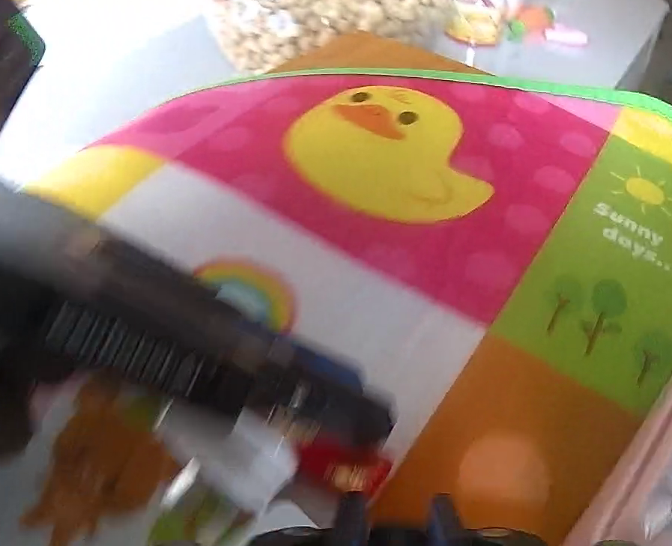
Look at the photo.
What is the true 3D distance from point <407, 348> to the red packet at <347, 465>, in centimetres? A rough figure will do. approx. 6cm
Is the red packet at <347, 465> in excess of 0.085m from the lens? yes
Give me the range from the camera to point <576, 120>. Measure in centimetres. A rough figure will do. approx. 34cm
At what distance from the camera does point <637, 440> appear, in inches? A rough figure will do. approx. 7in
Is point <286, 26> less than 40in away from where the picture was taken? yes
